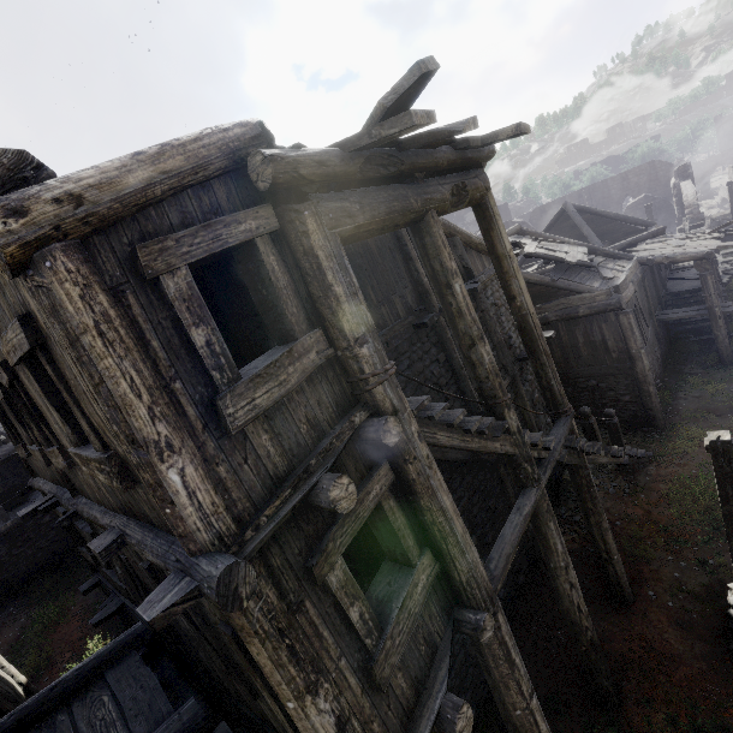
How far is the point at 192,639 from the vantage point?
465 cm

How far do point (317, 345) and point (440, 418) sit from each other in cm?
219

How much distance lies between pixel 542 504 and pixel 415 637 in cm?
342

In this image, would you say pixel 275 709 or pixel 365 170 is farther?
pixel 365 170

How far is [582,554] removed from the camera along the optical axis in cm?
1057

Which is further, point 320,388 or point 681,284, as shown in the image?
point 681,284

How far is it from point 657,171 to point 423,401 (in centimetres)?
6028

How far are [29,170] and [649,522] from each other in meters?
14.4

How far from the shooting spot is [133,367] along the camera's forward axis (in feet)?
8.47

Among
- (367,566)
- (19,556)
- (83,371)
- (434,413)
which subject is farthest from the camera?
(19,556)

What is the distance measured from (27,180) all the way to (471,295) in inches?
378

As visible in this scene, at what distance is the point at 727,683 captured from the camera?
7143 millimetres

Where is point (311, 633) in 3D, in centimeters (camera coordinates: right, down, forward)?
(-47, 229, 326)

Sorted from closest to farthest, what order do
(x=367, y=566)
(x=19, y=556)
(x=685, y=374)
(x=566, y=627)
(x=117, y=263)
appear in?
(x=117, y=263), (x=367, y=566), (x=566, y=627), (x=19, y=556), (x=685, y=374)

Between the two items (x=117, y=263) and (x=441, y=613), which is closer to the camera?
(x=117, y=263)

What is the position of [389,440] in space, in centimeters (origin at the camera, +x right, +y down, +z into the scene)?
(24, 77, 397)

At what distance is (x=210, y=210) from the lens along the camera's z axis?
3225mm

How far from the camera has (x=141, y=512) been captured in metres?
3.55

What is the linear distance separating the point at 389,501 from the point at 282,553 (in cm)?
135

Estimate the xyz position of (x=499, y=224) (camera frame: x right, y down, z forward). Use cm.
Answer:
(242, -260, 705)

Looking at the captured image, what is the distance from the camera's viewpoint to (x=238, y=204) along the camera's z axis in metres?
3.43

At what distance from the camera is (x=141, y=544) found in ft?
11.4

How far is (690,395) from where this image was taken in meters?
15.4
